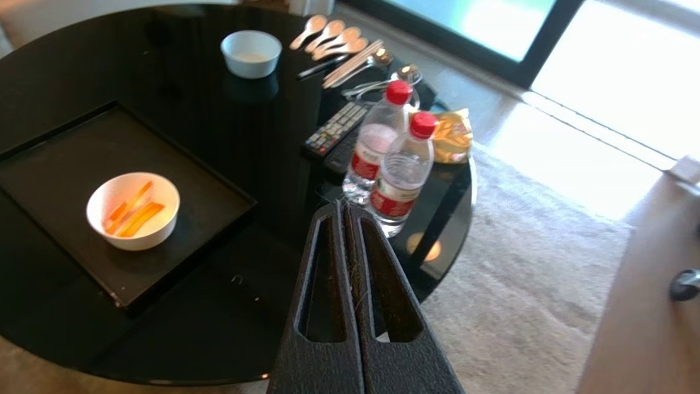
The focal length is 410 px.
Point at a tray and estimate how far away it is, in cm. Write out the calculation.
Location: (49, 173)
Edges: (58, 244), (166, 137)
Size in pixels = sqrt((166 - 58)^2 + (244 - 137)^2) = 152 px
True size: about 24.9 cm
Distance from the camera = focal length * true size / size in pixels = 410 * 24.9 / 152 = 67.2 cm
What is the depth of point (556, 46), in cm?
159.5
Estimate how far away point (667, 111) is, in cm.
156.8
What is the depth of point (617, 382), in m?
1.02
